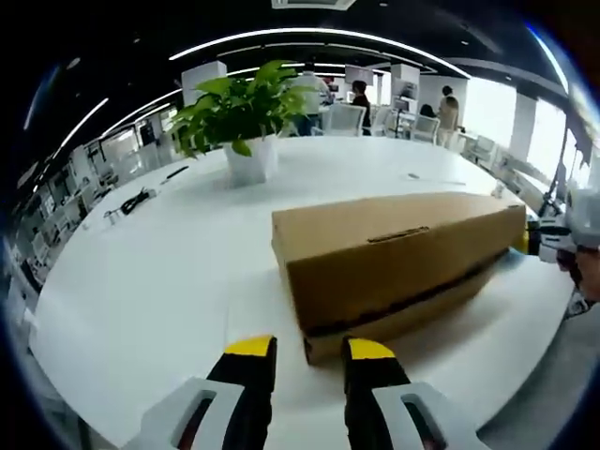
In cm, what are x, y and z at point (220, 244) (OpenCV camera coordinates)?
(-16.0, 0.1, 33.1)

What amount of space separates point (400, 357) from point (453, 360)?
7.6cm

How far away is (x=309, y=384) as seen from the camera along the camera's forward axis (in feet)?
0.548

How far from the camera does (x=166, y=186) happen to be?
0.585 m

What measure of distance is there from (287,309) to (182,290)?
0.171 metres

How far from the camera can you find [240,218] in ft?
1.271

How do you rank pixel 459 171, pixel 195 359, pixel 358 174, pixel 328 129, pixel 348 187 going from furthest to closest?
pixel 328 129 → pixel 459 171 → pixel 358 174 → pixel 348 187 → pixel 195 359

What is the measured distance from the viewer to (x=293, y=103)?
418 millimetres

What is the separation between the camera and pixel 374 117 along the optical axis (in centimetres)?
214.1

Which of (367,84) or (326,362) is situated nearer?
(326,362)

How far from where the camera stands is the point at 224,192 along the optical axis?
0.483 m

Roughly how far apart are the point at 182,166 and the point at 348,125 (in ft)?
6.265

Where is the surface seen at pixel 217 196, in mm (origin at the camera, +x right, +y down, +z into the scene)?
(-245, -125, 471)

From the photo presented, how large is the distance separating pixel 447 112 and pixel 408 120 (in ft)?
2.806

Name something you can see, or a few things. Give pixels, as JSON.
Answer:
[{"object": "shoe box", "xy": [394, 258]}, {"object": "white table", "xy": [141, 281]}]

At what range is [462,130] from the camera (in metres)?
3.130

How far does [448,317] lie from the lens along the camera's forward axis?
0.685ft

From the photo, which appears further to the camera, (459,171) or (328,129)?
(328,129)
